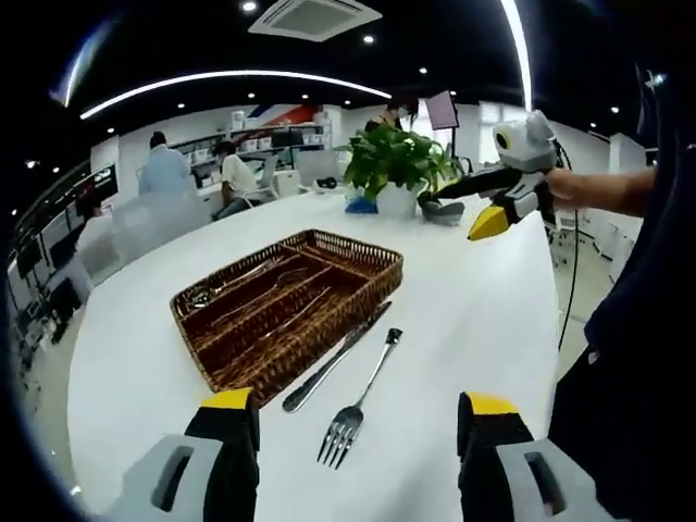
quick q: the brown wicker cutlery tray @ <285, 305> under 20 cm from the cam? No.
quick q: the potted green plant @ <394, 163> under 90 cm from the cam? Yes.
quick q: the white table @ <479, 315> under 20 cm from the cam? No.
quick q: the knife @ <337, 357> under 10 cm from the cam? No.
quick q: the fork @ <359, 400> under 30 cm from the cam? Yes.
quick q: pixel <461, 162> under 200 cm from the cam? No.
